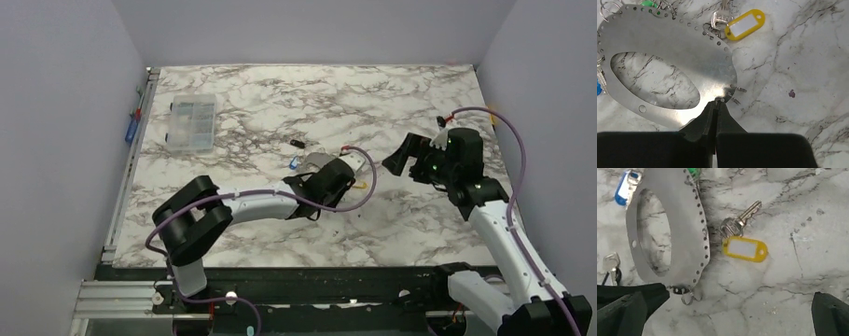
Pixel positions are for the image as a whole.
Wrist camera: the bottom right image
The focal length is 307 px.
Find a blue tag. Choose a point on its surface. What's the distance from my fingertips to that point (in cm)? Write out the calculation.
Where the fingertips would meet: at (726, 300), depth ≈ 14.9 cm
Blue tag: at (627, 186), depth ≈ 39.8 cm
Forward = object depth − fingertip depth = 39.8 − 14.9 = 24.9 cm
Right of the fingertips ≈ -14.0 cm
Down from the fingertips ≈ -11.6 cm
Distance = √(forward² + right² + down²) = √(24.9² + (-14.0)² + (-11.6)²) = 30.8 cm
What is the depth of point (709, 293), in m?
0.340
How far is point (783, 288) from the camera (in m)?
0.297
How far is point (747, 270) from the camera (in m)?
0.316
